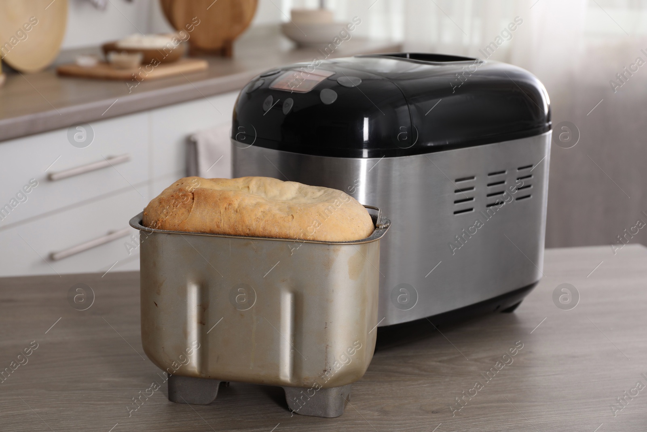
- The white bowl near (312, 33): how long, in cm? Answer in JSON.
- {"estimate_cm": 14.2}
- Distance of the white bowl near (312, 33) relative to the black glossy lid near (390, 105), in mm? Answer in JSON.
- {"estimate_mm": 1337}
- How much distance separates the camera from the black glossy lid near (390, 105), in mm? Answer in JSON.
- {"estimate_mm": 892}
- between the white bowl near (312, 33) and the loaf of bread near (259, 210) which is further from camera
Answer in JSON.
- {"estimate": "white bowl"}
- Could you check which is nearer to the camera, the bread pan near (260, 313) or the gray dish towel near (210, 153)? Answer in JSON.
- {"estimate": "bread pan"}
